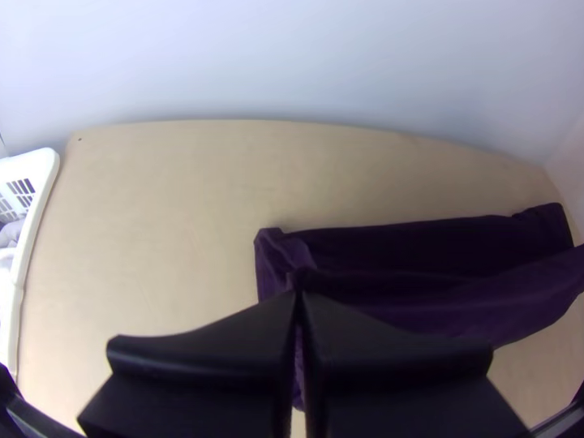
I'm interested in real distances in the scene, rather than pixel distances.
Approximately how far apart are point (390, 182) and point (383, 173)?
0.058 ft

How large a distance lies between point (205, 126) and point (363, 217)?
0.883 feet

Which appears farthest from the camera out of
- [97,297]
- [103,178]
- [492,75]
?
[492,75]

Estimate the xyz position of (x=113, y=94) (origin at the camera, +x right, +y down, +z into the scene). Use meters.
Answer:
(-0.350, -0.244, 0.426)

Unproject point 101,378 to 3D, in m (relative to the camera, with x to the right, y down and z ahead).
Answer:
(-0.182, 0.150, 0.188)

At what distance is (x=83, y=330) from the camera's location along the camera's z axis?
0.684ft

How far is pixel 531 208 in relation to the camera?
1.434 feet

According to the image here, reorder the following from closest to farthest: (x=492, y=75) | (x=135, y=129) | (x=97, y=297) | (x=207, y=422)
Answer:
(x=207, y=422) < (x=97, y=297) < (x=135, y=129) < (x=492, y=75)

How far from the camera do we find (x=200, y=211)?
31.3 centimetres

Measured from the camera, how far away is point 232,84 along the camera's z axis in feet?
1.526

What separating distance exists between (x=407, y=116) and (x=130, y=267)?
0.597m

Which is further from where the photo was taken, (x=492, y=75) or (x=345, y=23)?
(x=492, y=75)

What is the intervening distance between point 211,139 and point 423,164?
356 mm

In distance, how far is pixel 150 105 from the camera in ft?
1.531

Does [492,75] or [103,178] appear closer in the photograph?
[103,178]

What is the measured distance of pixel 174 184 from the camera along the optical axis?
0.328 meters

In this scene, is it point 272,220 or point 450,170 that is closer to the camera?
point 272,220

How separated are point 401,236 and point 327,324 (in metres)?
0.295

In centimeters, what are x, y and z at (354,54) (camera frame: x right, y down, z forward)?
(11.2, -29.8, 43.6)

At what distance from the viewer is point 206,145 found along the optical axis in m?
0.375

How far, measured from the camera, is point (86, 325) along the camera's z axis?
0.696 ft

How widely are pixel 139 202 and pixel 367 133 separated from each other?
14.94 inches

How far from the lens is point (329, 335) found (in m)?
0.056
